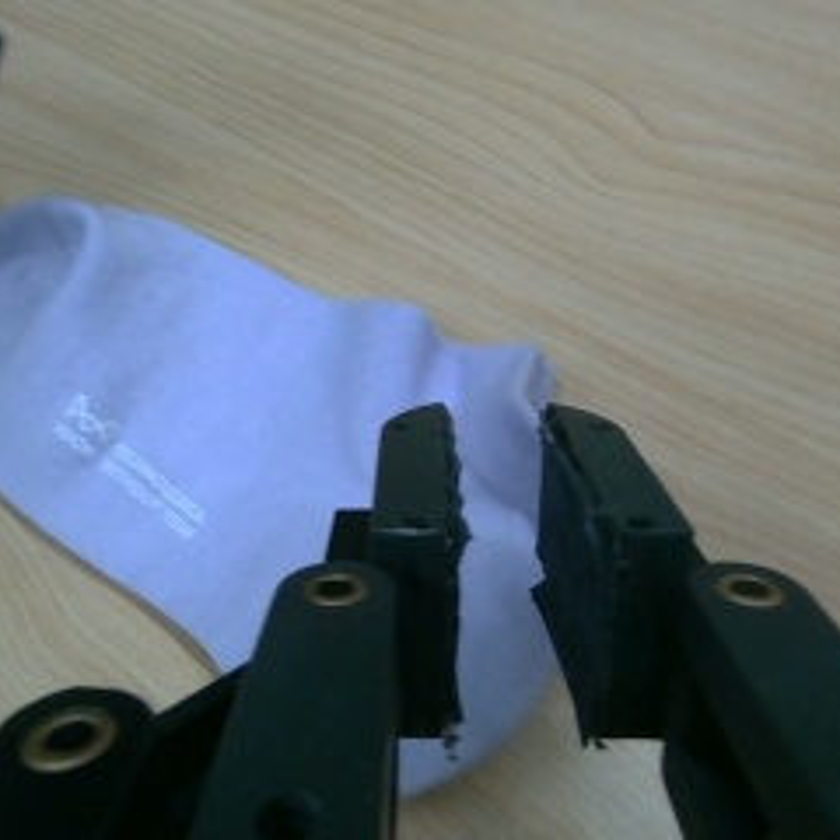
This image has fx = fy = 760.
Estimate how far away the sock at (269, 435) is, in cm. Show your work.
Physical size ≈ 8.3 cm
Endpoints: (155, 604), (359, 303)
Apparent size = √((359 - 155)² + (604 - 303)²) = 364 px
Distance from the camera = focal length × physical size / apparent size = 760 × 8.3 / 364 = 17.3 cm
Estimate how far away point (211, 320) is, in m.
0.194
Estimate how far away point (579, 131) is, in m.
0.224
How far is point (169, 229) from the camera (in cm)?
21.0
